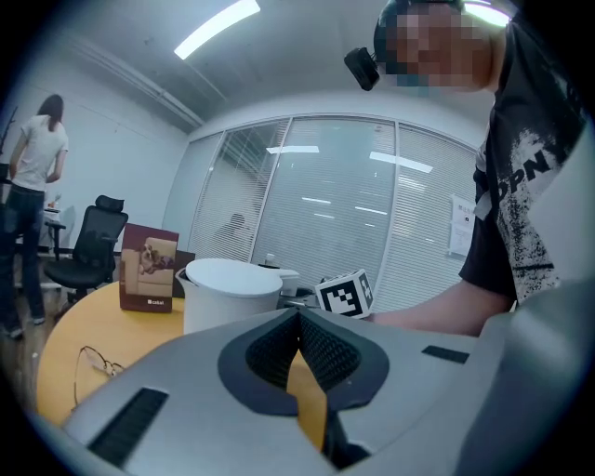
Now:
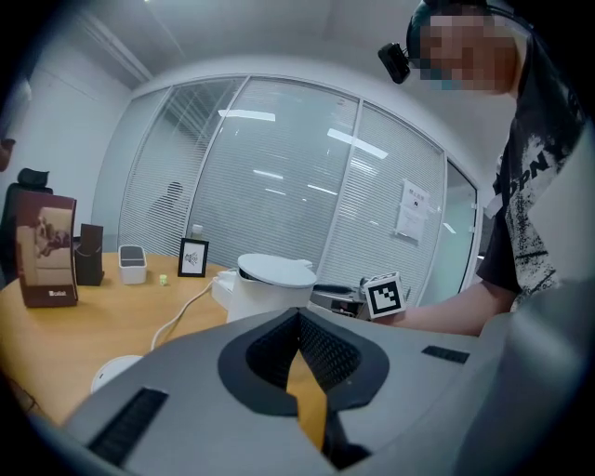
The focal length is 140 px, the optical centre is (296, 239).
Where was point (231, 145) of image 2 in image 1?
[287, 179]
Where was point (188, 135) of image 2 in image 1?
[246, 173]
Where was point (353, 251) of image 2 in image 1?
[409, 270]
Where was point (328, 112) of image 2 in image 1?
[368, 135]
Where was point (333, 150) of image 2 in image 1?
[379, 172]
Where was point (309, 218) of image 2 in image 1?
[363, 240]
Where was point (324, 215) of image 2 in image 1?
[378, 236]
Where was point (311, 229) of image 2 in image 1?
[367, 250]
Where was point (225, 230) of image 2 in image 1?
[287, 254]
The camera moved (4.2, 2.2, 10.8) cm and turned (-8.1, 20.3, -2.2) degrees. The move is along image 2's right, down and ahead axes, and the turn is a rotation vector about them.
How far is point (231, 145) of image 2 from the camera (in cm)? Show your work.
Match in image 1: (287, 179)
Lens distortion: too large to triangulate
Depth ≈ 92.3 cm
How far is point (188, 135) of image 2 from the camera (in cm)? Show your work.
Match in image 1: (246, 173)
Lens distortion: too large to triangulate
Depth ≈ 90.2 cm
